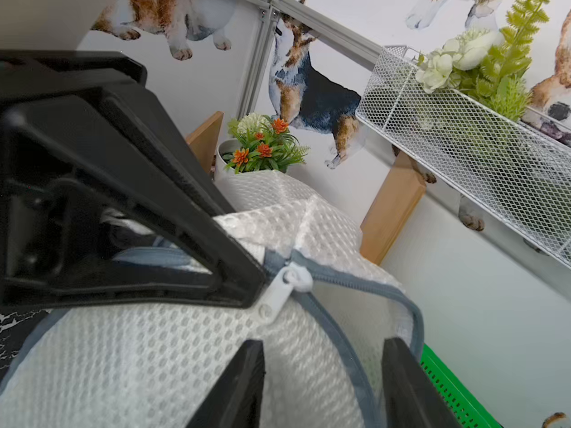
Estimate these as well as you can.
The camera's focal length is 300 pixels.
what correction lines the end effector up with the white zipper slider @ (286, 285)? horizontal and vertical Left by 0.6 in and up by 0.4 in.
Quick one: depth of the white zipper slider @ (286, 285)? 4.2 in.
